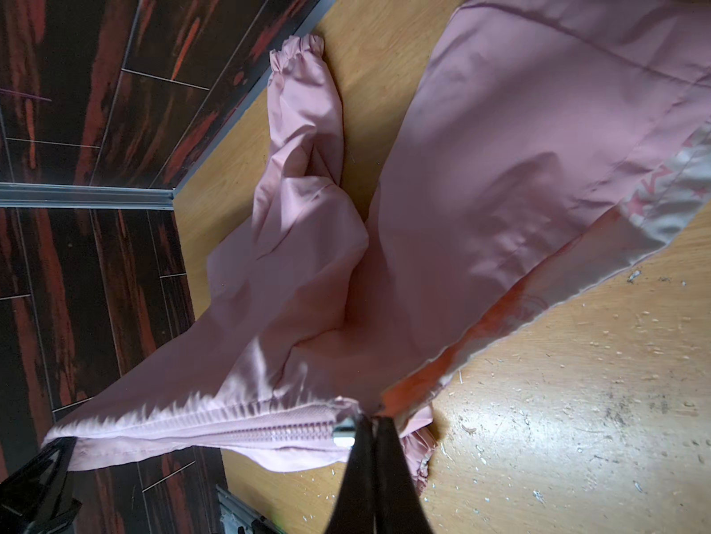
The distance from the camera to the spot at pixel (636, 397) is 20 cm.
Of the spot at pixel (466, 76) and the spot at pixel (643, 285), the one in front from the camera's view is the spot at pixel (643, 285).
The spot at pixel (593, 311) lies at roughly 21 cm from the camera.
